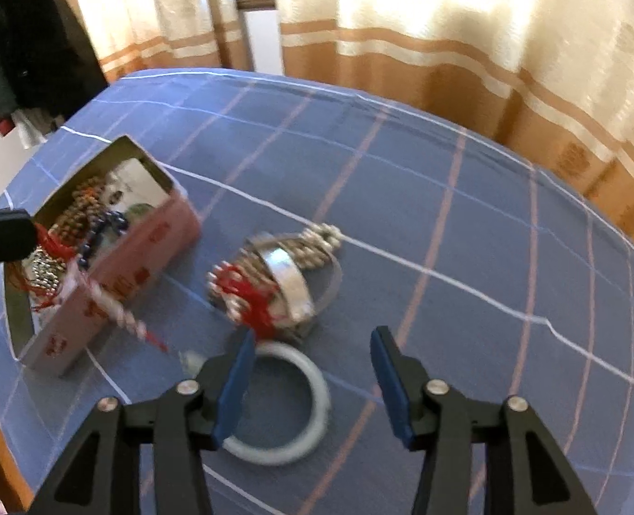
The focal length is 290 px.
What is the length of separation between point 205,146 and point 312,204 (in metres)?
0.143

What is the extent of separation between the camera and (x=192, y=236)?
208mm

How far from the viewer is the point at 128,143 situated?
0.771 ft

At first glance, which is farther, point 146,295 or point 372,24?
point 372,24

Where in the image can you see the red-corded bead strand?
[125,316]

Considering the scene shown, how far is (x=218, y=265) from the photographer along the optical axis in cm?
19.8

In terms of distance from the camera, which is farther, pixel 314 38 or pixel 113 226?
pixel 314 38

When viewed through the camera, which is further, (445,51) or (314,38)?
(314,38)

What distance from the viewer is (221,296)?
0.184 metres

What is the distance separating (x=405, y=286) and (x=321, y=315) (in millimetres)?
60

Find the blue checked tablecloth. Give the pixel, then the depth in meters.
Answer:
[480, 269], 0.188 meters

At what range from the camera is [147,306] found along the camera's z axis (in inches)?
7.17

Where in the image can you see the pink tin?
(132,278)

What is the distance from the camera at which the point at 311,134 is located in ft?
0.873

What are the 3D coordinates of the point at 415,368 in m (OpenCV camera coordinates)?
(0.033, 0.037, 0.088)

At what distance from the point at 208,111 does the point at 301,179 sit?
17.9cm

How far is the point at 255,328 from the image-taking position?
5.96 inches

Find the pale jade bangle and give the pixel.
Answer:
(313, 413)

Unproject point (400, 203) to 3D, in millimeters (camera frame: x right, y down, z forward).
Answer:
(67, -44, 220)

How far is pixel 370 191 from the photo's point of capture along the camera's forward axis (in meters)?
0.228

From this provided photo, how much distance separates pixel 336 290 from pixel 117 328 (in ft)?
0.549
